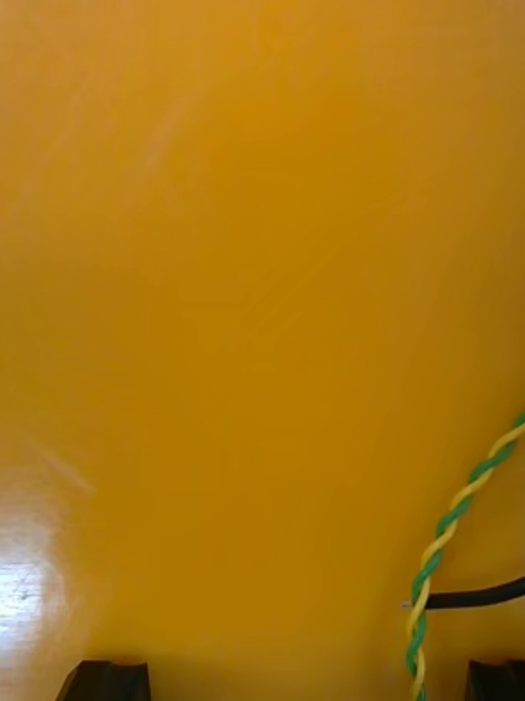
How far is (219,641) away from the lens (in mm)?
101

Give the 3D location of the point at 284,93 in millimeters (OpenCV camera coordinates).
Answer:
(3, -29, 78)

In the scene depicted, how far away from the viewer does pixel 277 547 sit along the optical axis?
0.095 meters

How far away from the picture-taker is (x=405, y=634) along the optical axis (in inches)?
3.90

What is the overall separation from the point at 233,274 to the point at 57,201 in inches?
0.86

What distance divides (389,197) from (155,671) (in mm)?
74

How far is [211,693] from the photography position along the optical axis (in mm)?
103

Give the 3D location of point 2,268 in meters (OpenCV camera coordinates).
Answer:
(-0.031, -0.010, 0.085)

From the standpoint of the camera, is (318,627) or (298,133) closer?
(298,133)

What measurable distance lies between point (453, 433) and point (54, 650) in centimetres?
6.4

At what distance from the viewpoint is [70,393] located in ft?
0.294

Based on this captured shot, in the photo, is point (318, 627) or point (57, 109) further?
point (318, 627)

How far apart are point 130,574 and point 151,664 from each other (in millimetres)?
15

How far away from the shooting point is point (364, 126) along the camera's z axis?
0.079m

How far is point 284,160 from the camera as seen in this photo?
80mm

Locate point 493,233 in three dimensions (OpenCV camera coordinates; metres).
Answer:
(0.028, -0.014, 0.082)

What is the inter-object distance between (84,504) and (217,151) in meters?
0.049

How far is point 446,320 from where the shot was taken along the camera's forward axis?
0.085 metres

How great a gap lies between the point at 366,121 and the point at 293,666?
0.249 feet

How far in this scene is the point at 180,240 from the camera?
0.274ft
